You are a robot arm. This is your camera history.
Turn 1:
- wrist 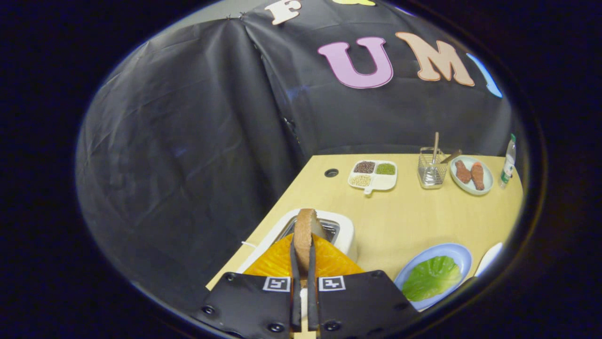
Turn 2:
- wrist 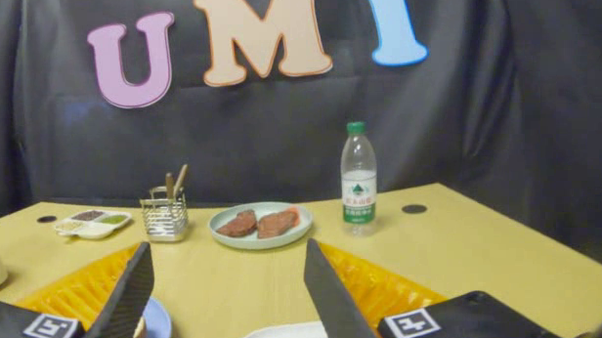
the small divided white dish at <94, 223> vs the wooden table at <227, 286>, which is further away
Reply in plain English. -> For the small divided white dish at <94, 223> versus the wooden table at <227, 286>, the deeper object is the small divided white dish.
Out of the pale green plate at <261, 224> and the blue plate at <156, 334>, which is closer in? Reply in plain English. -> Of the blue plate at <156, 334> and the pale green plate at <261, 224>, the one nearer the lens is the blue plate.
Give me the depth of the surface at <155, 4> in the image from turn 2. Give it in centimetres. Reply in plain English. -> The z-distance from the camera to the surface at <155, 4> in the image from turn 2 is 80.8 centimetres.
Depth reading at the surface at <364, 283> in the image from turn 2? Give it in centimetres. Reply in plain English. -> The range from the camera to the surface at <364, 283> in the image from turn 2 is 11.6 centimetres.
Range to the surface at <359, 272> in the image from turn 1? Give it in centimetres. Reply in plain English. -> The distance between the lens and the surface at <359, 272> in the image from turn 1 is 7.5 centimetres.
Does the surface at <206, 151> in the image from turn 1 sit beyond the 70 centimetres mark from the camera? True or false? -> False
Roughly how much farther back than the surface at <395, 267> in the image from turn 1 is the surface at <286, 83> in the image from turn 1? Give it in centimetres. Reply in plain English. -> From the viewpoint, the surface at <286, 83> in the image from turn 1 is farther than the surface at <395, 267> in the image from turn 1 by approximately 45.9 centimetres.
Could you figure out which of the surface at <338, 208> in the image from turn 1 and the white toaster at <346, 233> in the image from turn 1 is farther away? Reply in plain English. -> For the surface at <338, 208> in the image from turn 1 versus the white toaster at <346, 233> in the image from turn 1, the deeper object is the surface at <338, 208> in the image from turn 1.
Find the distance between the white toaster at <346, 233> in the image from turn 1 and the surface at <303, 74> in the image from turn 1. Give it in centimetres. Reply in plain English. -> The surface at <303, 74> in the image from turn 1 lies at a distance from the white toaster at <346, 233> in the image from turn 1 of about 84.0 centimetres.
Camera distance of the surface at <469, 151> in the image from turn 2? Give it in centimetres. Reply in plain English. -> The surface at <469, 151> in the image from turn 2 sits 87.6 centimetres from the camera.
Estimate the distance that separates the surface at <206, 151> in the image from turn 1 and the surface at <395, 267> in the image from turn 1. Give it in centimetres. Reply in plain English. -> A straight line from the surface at <206, 151> in the image from turn 1 to the surface at <395, 267> in the image from turn 1 would be 72.4 centimetres long.
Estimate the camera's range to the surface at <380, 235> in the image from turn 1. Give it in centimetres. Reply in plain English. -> The picture puts the surface at <380, 235> in the image from turn 1 at a depth of 32.1 centimetres.
